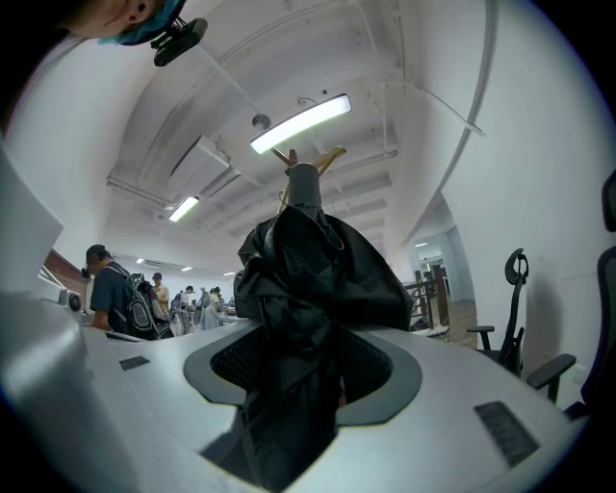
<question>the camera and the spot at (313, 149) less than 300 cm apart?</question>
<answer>yes</answer>
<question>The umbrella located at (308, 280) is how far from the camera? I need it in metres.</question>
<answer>about 0.096 m</answer>
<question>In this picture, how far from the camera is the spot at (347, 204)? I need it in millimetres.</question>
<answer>about 4011 mm</answer>
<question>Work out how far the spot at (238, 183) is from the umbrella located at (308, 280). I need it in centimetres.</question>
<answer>about 318.2 cm</answer>
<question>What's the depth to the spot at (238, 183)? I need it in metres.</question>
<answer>about 2.642 m</answer>
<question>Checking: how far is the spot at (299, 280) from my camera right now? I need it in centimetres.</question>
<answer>about 9.6 cm</answer>
